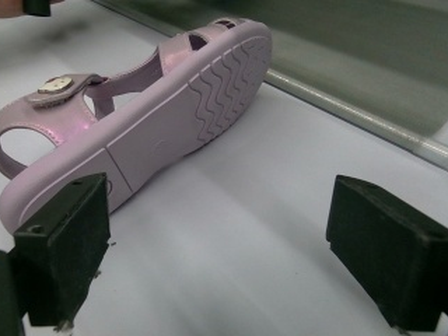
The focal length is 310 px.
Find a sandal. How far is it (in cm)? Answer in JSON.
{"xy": [198, 80], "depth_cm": 14.7}
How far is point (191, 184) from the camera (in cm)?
18.1
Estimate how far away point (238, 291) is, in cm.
13.8
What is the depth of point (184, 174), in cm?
18.7
